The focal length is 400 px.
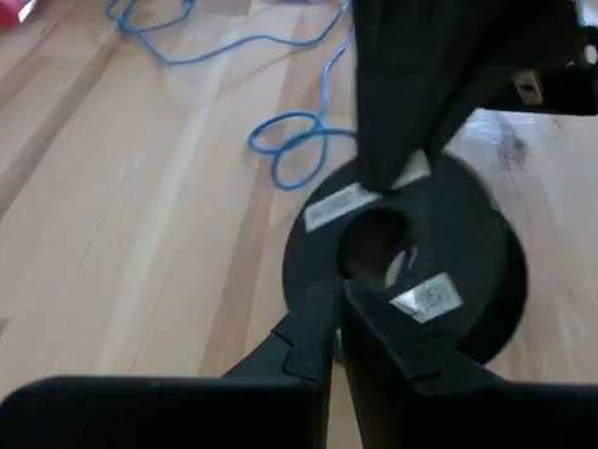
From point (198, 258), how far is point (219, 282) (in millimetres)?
17

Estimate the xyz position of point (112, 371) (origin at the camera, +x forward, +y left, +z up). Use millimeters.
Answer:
(155, 73, -58)

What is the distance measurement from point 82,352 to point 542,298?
0.667ft

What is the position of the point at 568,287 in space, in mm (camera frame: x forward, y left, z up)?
(191, -127, -30)

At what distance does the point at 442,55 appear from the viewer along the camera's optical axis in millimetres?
129

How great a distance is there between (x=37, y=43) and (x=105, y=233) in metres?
0.171

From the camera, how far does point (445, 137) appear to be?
0.151m

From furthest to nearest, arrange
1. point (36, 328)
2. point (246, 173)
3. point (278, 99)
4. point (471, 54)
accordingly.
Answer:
point (278, 99) > point (246, 173) > point (36, 328) > point (471, 54)

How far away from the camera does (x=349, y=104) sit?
0.253m

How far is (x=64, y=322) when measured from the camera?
16.7 centimetres

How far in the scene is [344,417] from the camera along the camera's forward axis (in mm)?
150

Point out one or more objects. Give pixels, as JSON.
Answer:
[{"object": "spool", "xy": [434, 250]}]

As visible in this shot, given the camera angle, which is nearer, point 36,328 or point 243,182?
point 36,328

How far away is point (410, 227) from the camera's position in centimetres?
14.4

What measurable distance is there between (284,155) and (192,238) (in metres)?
0.070

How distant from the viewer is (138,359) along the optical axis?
16.0 centimetres

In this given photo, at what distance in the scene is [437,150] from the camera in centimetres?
15.1

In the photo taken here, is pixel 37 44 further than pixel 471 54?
Yes
